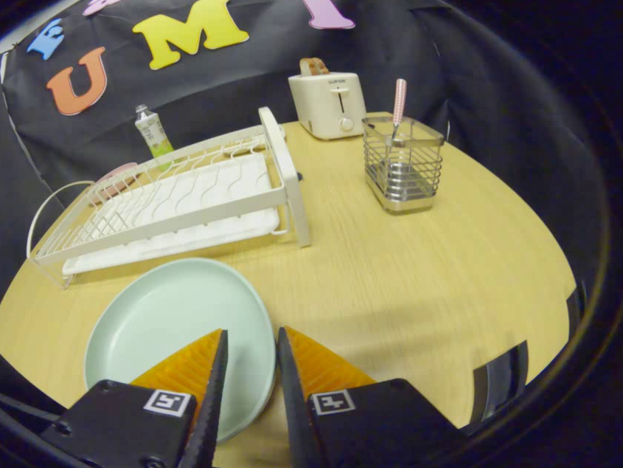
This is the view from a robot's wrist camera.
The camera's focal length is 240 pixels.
What's the distance from my viewpoint to the small bottle @ <152, 132>? Roughly is fine. Say it as you would aloud. -> forty-two centimetres
Distance of the white dish rack @ <175, 199> from the lens? Roughly is fine. Say it as you would aloud. -> thirty-six centimetres
Compute the depth of the wooden worktop @ <403, 277> in camera coordinates. Roughly is fine. Say it as you would aloud. -> twenty-one centimetres
Distance of the spot at pixel <116, 149> from the lens? Roughly is fine. Say it as you would aloud. -> sixty-two centimetres
Camera-to-pale green plate @ <178, 329> range? Roughly is fine. Say it as you would aloud. -> seventeen centimetres
How far does the spot at pixel <114, 128> lie from the point of view of this shot? Roughly is fine. Say it as you would aloud. -> fifty-six centimetres
